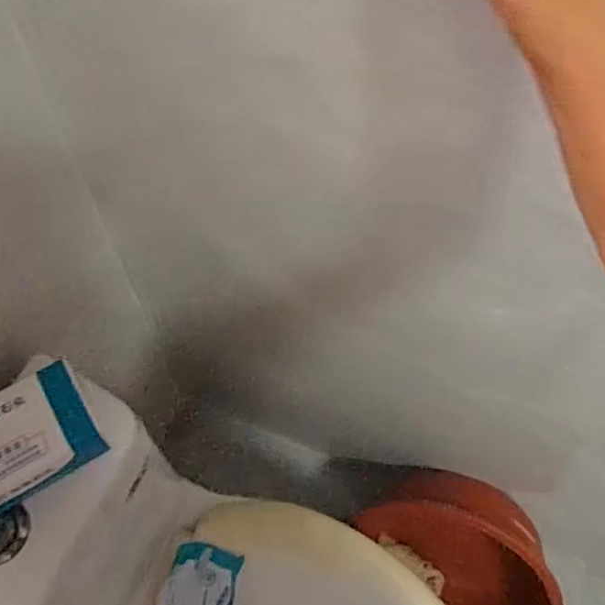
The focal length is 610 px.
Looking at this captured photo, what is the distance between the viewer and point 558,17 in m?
0.262

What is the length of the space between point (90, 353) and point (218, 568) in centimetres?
34.8

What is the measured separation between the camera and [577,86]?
0.880 feet

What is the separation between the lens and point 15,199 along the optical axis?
24.06 inches

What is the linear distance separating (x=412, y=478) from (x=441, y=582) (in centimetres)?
20.2

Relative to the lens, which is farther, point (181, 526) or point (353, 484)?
point (353, 484)

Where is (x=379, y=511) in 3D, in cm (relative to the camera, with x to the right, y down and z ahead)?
(15.8, 43.4, 128.1)

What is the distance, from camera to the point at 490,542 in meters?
1.217

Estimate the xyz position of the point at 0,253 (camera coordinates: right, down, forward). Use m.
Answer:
(-0.310, -0.051, 0.621)

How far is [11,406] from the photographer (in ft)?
1.823

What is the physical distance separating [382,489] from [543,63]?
3.707 ft

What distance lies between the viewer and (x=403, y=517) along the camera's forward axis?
127.2cm

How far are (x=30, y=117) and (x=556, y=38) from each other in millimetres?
497

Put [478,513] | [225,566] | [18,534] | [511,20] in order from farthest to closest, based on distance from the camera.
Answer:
[478,513], [225,566], [18,534], [511,20]

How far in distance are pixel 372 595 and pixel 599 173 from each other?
2.589ft

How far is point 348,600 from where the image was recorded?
901 millimetres

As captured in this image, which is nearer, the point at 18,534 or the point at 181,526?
the point at 18,534

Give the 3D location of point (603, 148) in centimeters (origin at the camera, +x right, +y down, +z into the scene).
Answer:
(13.2, -6.8, 26.9)

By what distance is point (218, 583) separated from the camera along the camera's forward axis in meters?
0.779

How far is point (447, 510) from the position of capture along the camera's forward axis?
125.9cm

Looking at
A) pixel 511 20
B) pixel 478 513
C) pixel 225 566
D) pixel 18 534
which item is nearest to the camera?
pixel 511 20

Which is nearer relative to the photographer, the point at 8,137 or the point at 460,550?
the point at 8,137

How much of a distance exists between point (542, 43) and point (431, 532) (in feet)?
3.799
